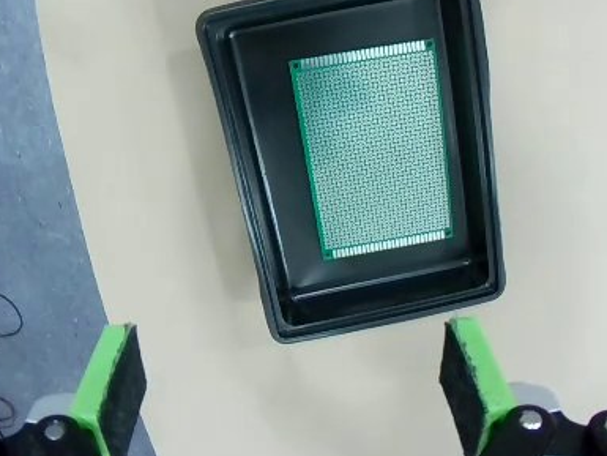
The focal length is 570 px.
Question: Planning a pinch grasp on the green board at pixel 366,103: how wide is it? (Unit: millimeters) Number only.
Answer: 79

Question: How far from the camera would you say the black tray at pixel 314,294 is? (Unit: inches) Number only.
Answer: 13.2

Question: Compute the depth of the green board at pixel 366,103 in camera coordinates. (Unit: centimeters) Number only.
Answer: 30.4

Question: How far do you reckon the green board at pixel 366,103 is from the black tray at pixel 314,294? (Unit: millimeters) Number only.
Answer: 119

